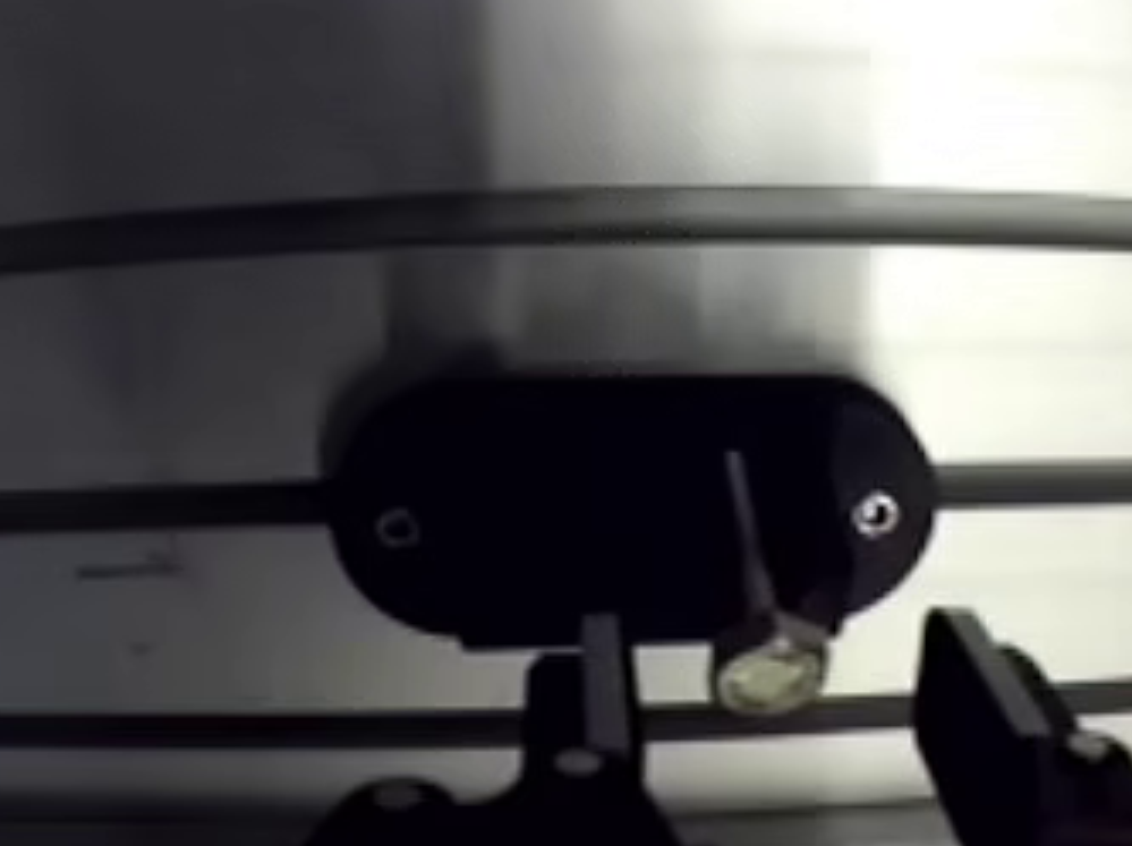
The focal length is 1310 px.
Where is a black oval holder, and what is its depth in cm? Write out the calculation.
Location: (508, 511)
Edges: (328, 514), (936, 514)
Apparent size = 936 - 328 = 608 px
Actual size ≈ 10.3 cm
Distance = focal length × actual size / apparent size = 1310 × 10.3 / 608 = 22.2 cm
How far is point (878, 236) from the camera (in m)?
0.211
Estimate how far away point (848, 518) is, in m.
0.214
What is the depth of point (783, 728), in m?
0.256
